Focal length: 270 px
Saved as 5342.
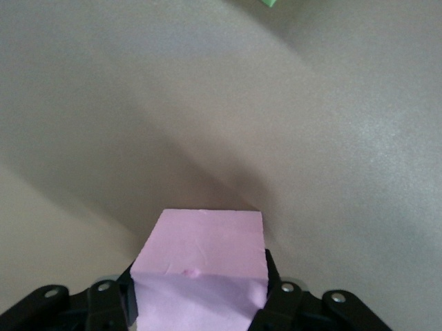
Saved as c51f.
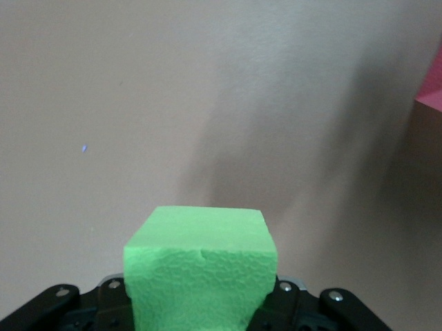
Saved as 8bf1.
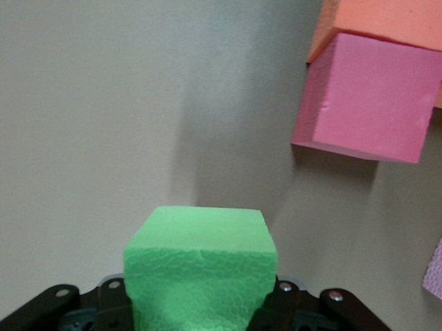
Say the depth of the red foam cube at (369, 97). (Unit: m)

0.145m

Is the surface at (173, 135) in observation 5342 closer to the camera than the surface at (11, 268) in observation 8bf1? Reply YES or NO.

YES

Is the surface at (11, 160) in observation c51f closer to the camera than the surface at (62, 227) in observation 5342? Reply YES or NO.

NO

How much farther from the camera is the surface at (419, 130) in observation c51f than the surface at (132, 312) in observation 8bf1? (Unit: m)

0.137m

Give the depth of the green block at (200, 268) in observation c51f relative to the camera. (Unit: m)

0.100m

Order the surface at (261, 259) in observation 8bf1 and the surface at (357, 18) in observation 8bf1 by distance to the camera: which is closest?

the surface at (261, 259) in observation 8bf1

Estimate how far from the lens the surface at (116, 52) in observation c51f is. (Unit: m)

0.235m

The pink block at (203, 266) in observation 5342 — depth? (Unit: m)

0.113m

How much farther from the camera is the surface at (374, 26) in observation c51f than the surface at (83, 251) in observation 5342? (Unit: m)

0.039m

